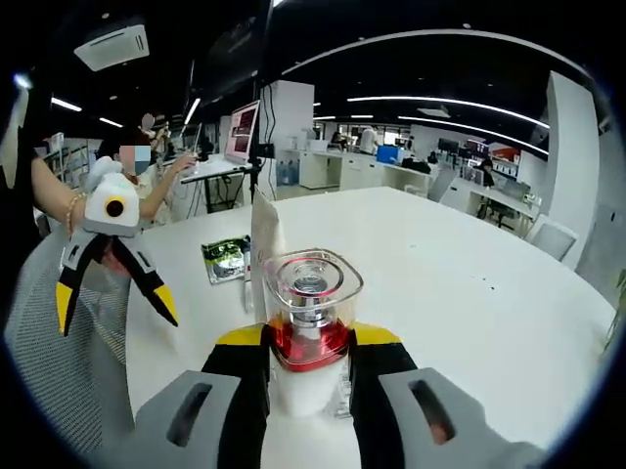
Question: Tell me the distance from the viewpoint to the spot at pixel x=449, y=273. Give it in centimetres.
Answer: About 36.3 cm.

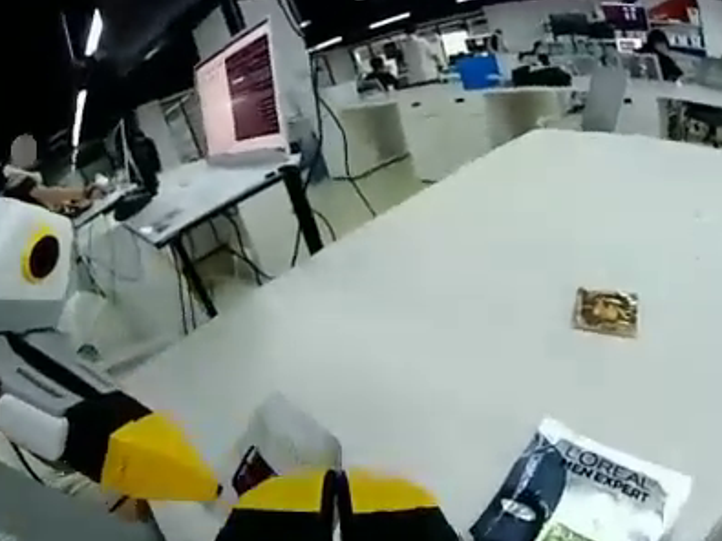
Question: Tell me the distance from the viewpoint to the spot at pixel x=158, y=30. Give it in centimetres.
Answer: About 53.9 cm.

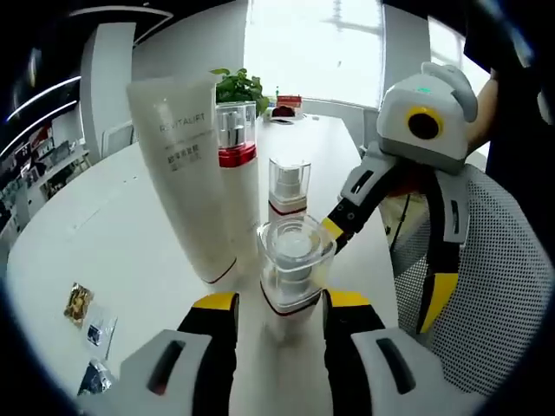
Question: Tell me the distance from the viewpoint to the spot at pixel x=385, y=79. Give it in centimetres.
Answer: About 153.4 cm.

